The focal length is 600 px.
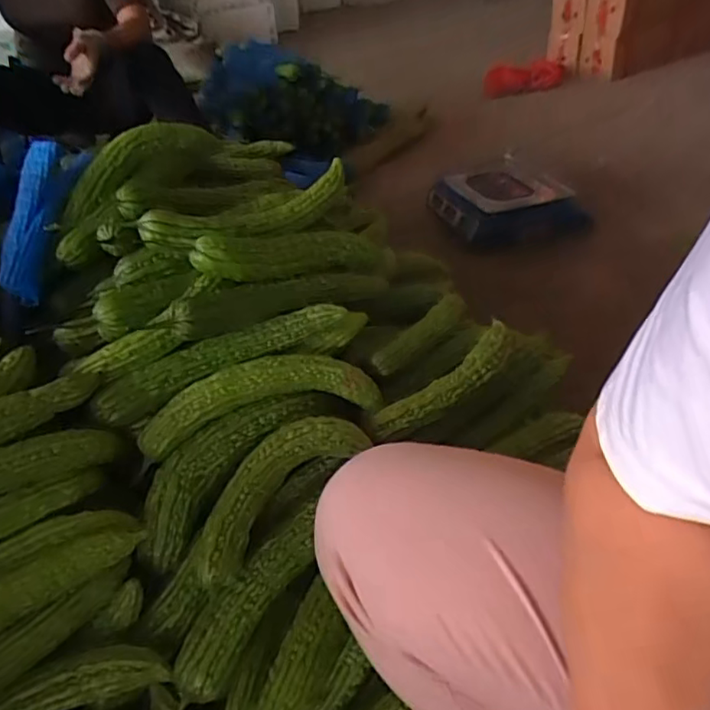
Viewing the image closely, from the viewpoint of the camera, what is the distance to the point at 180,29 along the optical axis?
2.402 meters

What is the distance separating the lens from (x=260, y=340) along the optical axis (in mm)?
621

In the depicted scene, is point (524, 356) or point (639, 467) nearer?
point (639, 467)

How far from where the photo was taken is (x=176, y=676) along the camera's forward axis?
511 mm

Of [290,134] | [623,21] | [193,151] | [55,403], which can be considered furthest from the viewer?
[623,21]

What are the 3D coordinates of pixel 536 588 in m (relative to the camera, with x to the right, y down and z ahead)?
(0.109, 0.141, 0.362)

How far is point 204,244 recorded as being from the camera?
23.13 inches

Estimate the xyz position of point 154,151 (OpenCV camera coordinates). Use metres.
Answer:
(-0.250, -0.253, 0.748)

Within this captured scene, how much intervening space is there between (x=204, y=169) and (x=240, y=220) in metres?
0.217

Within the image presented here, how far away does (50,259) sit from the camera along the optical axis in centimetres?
67.2

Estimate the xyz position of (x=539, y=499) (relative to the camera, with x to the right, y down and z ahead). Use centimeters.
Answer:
(12.6, 9.9, 41.1)

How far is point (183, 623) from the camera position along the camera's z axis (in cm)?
54.8

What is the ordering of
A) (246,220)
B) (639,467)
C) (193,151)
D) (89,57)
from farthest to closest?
(89,57)
(193,151)
(246,220)
(639,467)

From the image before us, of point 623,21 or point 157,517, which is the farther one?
point 623,21

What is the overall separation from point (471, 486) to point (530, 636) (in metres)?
0.105

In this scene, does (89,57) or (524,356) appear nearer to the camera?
(524,356)

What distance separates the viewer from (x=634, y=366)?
293 millimetres

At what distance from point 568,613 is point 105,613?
409mm

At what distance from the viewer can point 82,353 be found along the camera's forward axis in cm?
67.4

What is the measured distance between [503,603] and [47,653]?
1.241ft

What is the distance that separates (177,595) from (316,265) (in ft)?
1.203

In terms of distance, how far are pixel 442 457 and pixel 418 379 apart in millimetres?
224

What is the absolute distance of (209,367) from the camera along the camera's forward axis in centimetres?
60.7
